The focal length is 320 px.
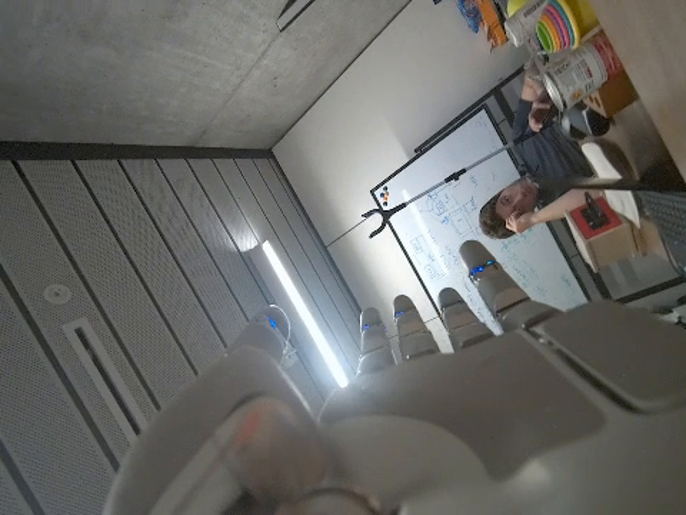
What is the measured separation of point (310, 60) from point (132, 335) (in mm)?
1699

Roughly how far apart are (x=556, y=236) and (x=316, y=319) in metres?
1.52

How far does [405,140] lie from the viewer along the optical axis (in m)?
2.21

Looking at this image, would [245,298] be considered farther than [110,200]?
Yes

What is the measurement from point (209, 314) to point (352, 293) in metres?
1.32

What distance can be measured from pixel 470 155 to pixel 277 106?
4.263 ft

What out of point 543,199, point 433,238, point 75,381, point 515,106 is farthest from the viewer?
point 433,238

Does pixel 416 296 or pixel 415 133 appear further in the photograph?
pixel 416 296

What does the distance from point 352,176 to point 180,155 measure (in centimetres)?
117.4

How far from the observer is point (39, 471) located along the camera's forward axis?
0.93 m

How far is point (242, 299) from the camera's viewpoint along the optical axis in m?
1.80

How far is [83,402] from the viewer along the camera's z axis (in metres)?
1.07

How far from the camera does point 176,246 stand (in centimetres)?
163.2

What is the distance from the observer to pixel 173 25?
125.3cm

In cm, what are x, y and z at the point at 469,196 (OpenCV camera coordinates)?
(74.3, -32.4, 188.9)

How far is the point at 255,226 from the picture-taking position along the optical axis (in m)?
2.15

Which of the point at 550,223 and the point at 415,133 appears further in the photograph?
the point at 415,133

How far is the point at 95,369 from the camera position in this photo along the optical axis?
114.0 centimetres

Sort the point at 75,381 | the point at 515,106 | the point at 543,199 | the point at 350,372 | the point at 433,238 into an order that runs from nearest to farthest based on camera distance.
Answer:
the point at 75,381 < the point at 543,199 < the point at 515,106 < the point at 433,238 < the point at 350,372

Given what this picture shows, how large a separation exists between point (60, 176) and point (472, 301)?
2.21 metres

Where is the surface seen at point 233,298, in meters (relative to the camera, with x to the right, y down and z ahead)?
(-0.610, 0.212, 1.752)

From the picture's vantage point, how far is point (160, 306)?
142.6 centimetres

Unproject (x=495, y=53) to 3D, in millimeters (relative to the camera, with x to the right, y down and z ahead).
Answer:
(881, -1080, 1897)
